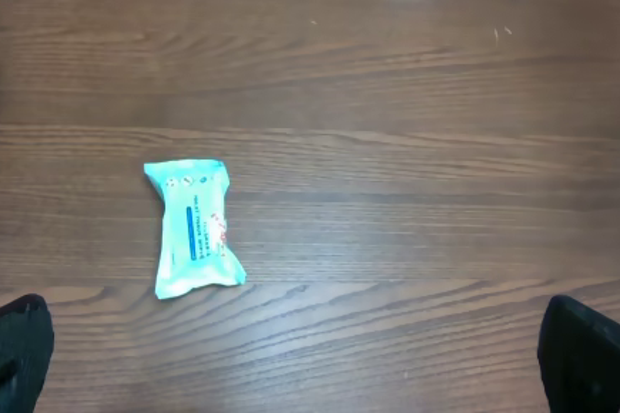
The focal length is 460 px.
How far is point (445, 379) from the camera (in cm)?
41.7
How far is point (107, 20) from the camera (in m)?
0.528
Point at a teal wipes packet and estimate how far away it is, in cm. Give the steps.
Location: (198, 264)
Opposite edges: (187, 159), (201, 285)
Size in pixels = sqrt((201 - 187)**2 + (285 - 159)**2) = 127 px
Real size ~ 12.0 cm
Distance = focal length * real size / size in pixels = 460 * 12.0 / 127 = 43.5 cm
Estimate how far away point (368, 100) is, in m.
0.526
